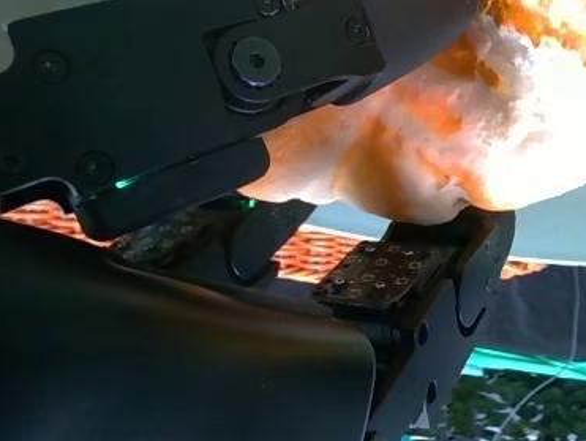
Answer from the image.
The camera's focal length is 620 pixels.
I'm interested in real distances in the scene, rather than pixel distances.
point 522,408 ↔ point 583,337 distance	156.0 inches
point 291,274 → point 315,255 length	0.8 inches
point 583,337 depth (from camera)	40.0 inches
